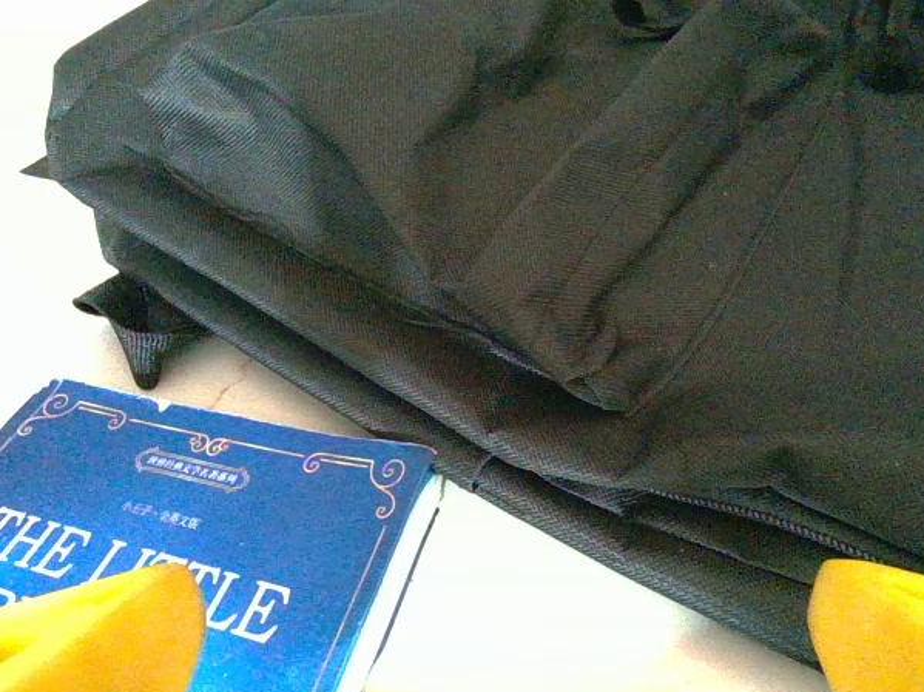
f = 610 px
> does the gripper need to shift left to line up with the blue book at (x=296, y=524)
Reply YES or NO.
YES
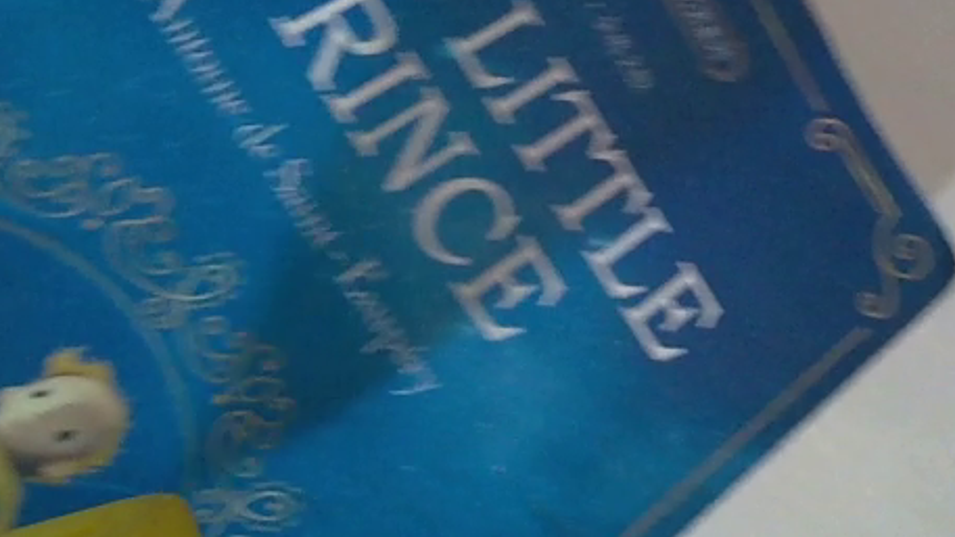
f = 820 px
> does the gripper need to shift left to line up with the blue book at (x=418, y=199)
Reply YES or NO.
YES
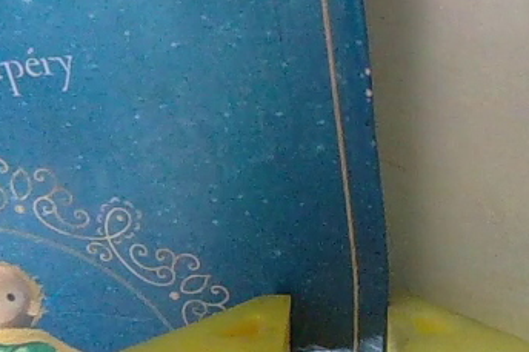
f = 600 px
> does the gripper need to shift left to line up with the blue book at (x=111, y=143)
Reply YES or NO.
YES
